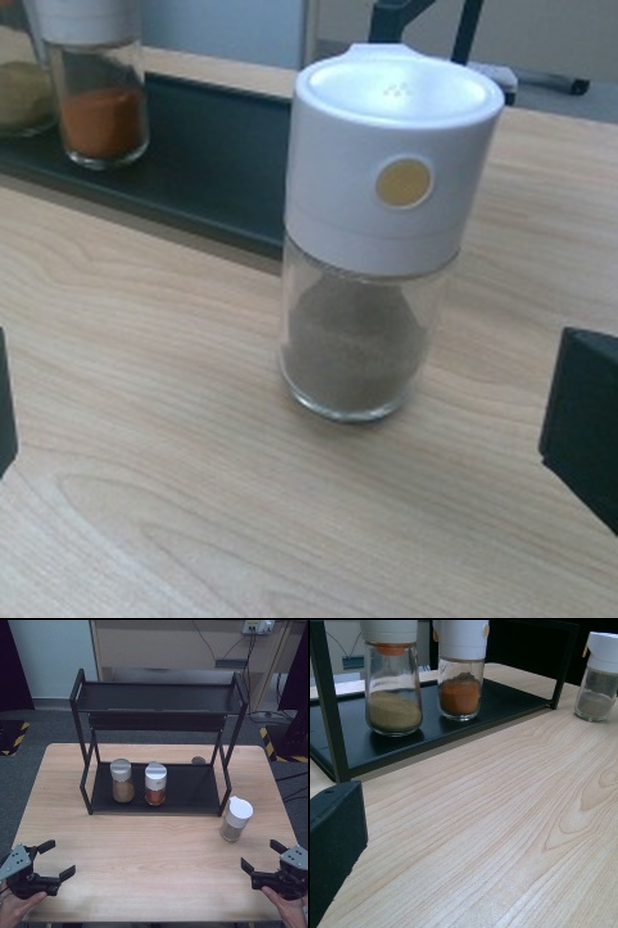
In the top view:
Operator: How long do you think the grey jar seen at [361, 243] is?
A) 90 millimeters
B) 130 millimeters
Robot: B)
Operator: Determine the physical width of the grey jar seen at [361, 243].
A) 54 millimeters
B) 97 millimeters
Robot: A)
